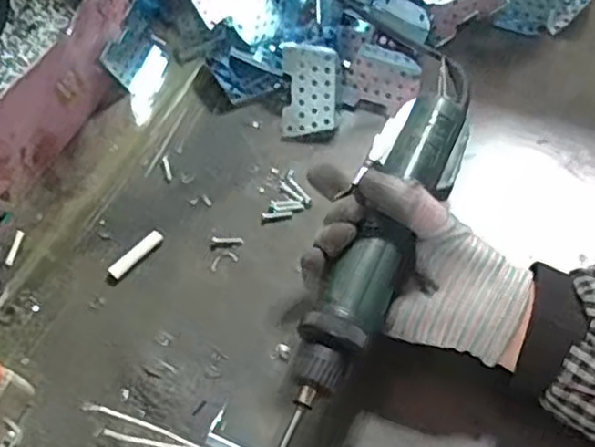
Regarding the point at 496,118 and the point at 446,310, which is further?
the point at 496,118

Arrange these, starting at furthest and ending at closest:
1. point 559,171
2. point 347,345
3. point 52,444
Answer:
point 559,171 → point 52,444 → point 347,345

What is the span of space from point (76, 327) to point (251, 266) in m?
0.13

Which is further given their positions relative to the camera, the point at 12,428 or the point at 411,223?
the point at 12,428

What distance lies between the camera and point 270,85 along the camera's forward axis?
0.61 m

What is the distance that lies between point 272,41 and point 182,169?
131 millimetres

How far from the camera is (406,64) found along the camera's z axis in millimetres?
574

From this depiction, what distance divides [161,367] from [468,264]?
21.6cm

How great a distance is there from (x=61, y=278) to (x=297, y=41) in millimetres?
265

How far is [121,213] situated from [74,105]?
4.11 inches

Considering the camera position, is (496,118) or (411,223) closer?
(411,223)

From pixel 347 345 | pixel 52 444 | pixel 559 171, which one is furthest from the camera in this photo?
pixel 559 171

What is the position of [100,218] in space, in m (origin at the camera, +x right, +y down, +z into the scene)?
(-0.149, -0.003, 0.555)

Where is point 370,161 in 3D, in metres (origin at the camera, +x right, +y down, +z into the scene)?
(0.048, -0.039, 0.446)

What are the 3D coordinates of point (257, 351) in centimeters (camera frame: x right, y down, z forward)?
(-2.6, 8.6, 46.7)

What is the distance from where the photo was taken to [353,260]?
16.10 inches

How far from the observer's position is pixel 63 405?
1.535 feet

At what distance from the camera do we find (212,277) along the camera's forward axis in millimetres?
508

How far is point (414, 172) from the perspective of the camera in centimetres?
42.9

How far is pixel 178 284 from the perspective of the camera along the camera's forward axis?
50.8cm

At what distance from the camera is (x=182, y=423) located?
44.9 cm

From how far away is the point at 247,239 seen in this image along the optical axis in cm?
52.4

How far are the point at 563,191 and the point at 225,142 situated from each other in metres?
0.28
